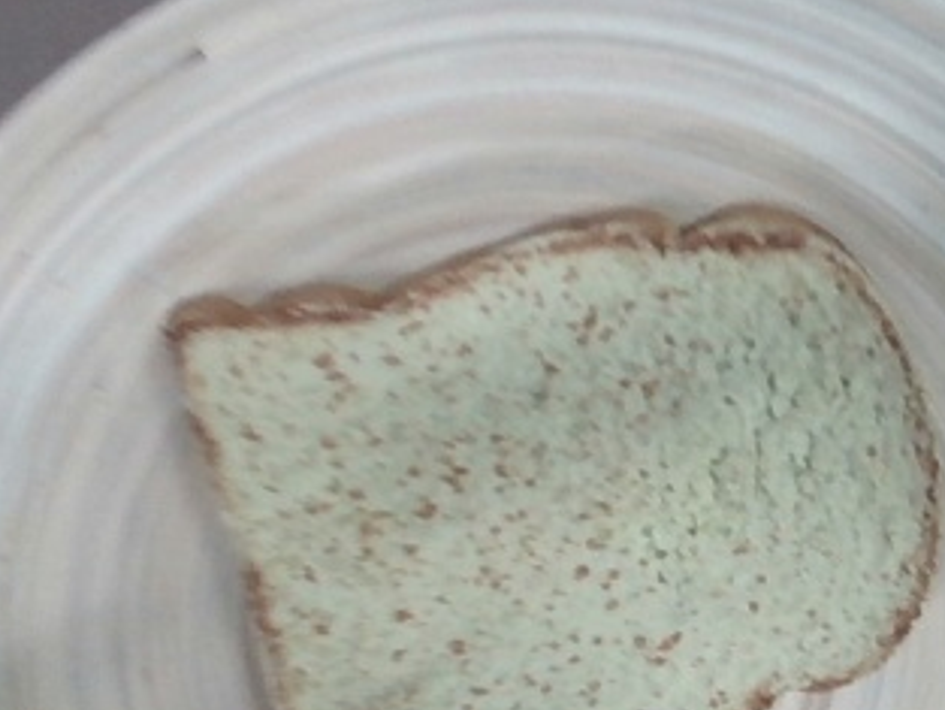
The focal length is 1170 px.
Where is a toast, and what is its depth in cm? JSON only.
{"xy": [575, 506], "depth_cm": 23.6}
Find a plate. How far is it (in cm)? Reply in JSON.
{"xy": [49, 506], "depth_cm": 24.0}
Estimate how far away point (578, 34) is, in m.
0.223
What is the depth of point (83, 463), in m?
0.239
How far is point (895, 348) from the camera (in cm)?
23.4
